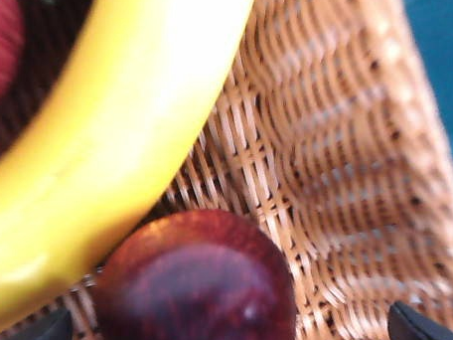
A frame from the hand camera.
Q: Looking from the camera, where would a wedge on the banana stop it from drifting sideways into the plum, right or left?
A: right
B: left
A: A
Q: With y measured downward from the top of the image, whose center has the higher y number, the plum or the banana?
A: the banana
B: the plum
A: B
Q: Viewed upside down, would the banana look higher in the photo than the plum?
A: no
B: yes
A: A
